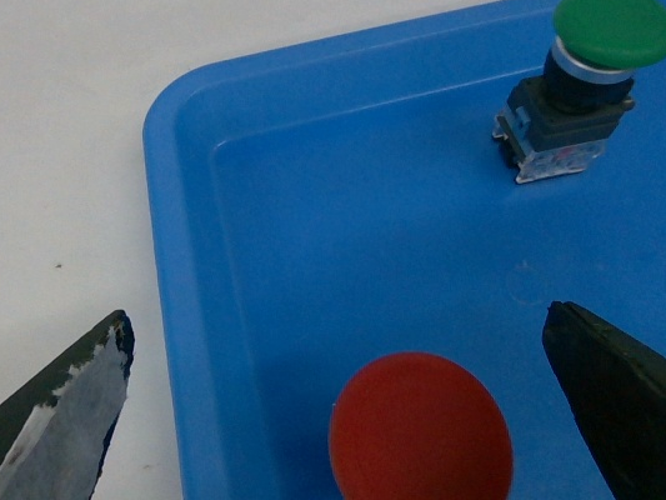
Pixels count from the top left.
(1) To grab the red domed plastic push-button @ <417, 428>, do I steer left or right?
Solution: Right
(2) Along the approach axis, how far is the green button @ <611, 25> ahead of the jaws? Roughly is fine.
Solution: 10 centimetres
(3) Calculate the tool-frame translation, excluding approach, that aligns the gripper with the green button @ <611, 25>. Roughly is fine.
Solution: 9 centimetres to the right, then 4 centimetres up
